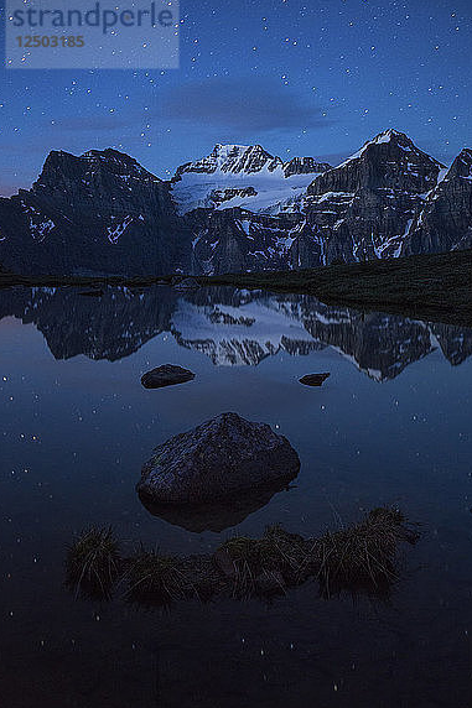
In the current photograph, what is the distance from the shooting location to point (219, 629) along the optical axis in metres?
7.90

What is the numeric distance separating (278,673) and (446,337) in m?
36.2

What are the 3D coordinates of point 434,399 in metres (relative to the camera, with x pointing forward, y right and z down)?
(21.89, 7.77, 1.77)

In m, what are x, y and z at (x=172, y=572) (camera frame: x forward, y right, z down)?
(9.12, -1.02, 3.55)

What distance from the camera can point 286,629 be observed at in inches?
310

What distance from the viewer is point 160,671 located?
7121 mm

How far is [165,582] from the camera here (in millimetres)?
8908

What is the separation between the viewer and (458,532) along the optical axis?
1054 cm

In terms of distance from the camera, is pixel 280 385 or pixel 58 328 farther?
pixel 58 328

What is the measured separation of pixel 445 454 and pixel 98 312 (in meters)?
53.9

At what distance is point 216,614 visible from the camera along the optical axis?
27.0 feet

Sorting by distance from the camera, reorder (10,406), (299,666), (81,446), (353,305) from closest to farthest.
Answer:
(299,666), (81,446), (10,406), (353,305)

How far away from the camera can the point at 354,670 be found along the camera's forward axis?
23.2 ft

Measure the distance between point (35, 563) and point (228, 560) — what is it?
329cm

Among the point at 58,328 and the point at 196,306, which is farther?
the point at 196,306

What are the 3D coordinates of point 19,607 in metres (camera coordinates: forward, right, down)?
(8.33, -3.20, 3.74)

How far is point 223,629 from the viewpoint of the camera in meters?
7.89

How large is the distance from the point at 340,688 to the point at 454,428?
491 inches

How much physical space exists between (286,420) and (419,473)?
601 cm

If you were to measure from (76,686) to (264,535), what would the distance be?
4486 millimetres

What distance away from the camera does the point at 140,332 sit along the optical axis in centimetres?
4586

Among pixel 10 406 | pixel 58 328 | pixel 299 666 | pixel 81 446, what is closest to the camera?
pixel 299 666

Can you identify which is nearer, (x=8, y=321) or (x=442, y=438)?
(x=442, y=438)
